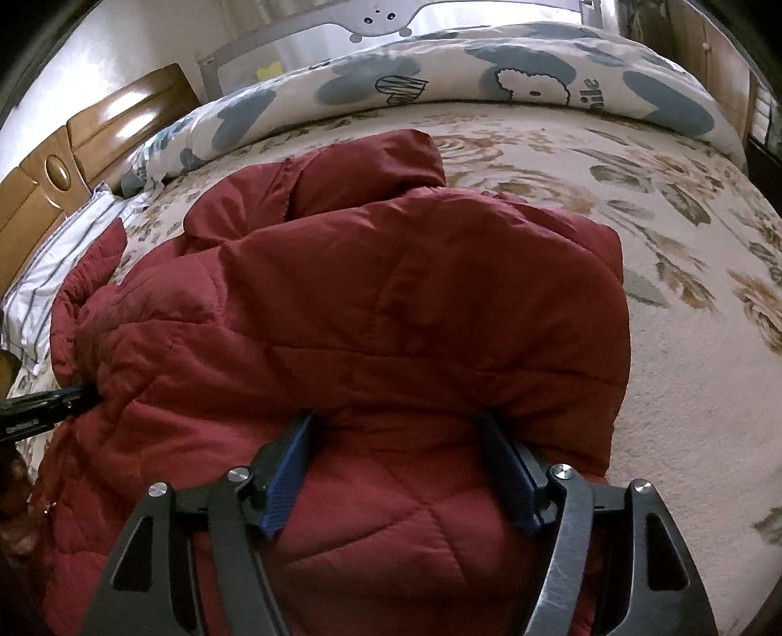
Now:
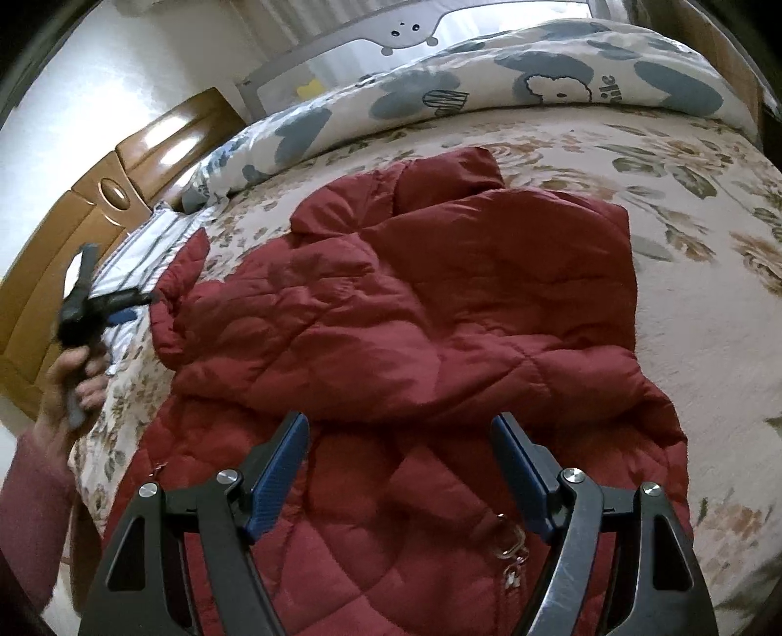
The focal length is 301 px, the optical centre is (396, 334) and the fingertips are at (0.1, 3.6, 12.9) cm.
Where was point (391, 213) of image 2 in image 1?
[283, 216]
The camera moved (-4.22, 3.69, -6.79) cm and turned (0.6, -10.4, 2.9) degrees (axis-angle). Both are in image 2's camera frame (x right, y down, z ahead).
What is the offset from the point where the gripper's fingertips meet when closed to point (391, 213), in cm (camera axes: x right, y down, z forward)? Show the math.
Same point in image 1: (283, 216)
Lens distortion: too large to triangulate
Estimated depth ≈ 27.2 cm
Right of the camera ≈ -0.5 cm
Down from the camera ≈ -11.6 cm
From the fingertips = (right, down, depth) − fingertips = (-0.5, -11.6, 27.2) − (0.1, 3.6, 12.9) = (-0.6, -15.2, 14.3) cm
Would closing now pinch that exact spot? no
